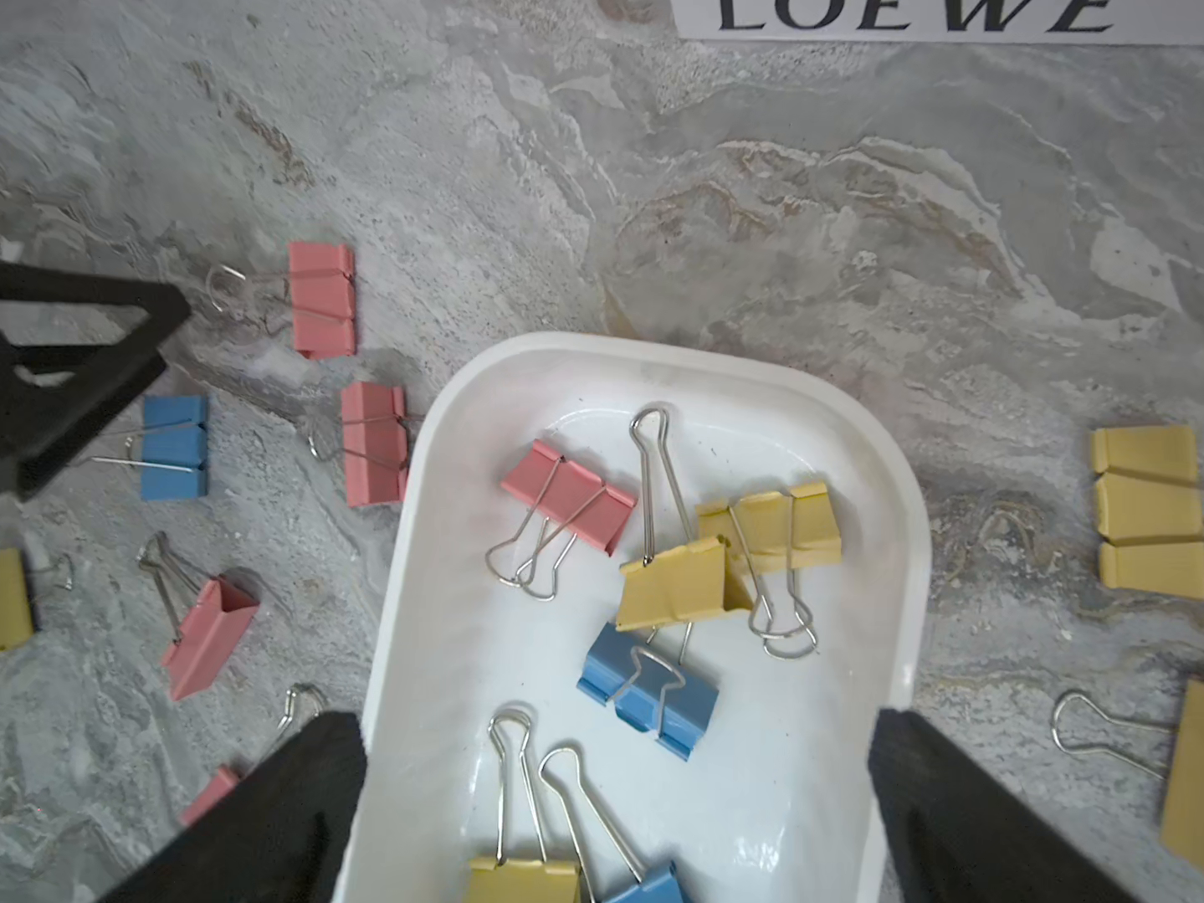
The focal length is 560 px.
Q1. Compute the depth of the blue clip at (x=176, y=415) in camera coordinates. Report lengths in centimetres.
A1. 29.2 centimetres

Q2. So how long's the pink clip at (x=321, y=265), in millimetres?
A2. 52 millimetres

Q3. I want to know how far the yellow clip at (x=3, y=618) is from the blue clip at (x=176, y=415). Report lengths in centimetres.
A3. 15.4 centimetres

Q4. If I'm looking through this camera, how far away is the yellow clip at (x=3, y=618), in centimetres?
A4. 31.0 centimetres

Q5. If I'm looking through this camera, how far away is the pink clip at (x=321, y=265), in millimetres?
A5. 272 millimetres

